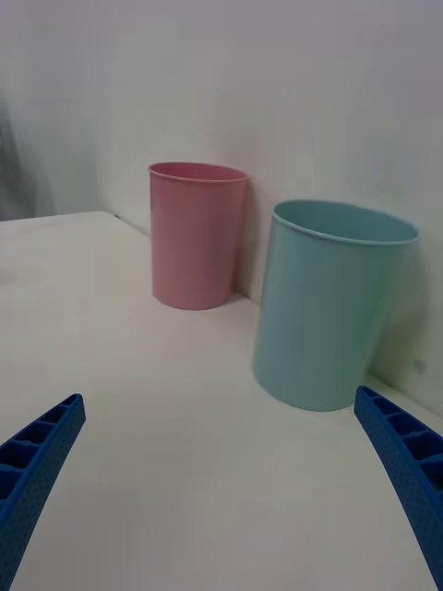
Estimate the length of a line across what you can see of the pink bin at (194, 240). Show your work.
Real size ≈ 26.1 cm
Edge pixels: (199, 163), (199, 309)
Size in the image = 309 - 163 = 146 px
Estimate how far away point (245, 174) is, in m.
0.610
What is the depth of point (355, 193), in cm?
47.4
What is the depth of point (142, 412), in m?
0.422
